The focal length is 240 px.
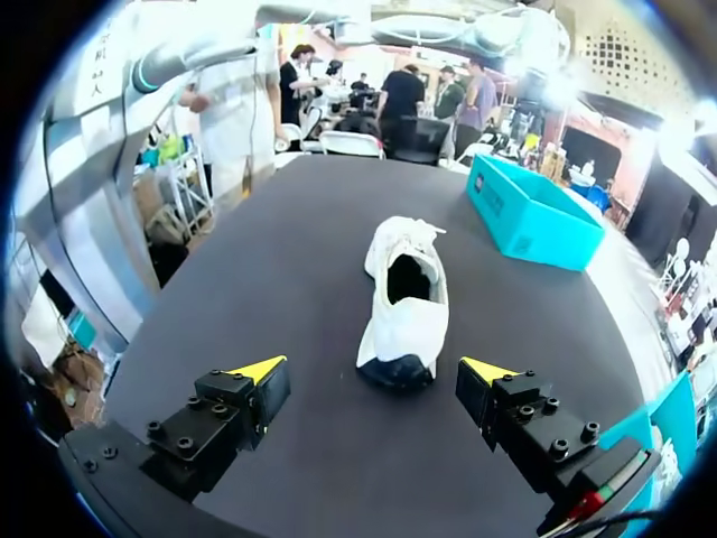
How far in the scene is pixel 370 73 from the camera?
8.983 ft

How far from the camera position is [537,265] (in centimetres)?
45.4

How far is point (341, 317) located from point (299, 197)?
0.389 metres

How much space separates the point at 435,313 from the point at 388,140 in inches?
74.13

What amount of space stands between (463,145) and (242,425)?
268.8cm

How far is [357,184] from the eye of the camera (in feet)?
2.139

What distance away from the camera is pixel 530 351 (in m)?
0.288

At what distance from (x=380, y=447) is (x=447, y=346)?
156mm

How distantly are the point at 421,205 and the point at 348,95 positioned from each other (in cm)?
272.2

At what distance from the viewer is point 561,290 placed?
398 millimetres

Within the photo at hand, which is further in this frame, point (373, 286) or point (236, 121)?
point (236, 121)

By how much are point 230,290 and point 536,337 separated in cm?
49.2

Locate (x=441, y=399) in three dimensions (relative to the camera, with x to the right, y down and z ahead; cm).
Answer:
(7.8, 14.2, 23.7)

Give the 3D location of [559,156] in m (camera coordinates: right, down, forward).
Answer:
(3.991, -2.567, 3.406)

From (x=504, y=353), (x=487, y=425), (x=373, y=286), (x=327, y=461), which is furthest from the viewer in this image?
(x=373, y=286)

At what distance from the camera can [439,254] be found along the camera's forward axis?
0.437m

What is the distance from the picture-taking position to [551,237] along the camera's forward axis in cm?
40.9

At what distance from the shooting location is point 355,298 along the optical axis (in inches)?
13.28

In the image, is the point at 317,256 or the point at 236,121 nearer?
the point at 317,256

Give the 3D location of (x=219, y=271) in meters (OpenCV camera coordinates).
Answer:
(-0.269, -0.007, 0.346)

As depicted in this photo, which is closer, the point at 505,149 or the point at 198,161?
the point at 198,161

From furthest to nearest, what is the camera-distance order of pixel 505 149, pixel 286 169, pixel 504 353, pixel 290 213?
pixel 505 149
pixel 286 169
pixel 290 213
pixel 504 353

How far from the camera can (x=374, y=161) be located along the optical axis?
854 mm
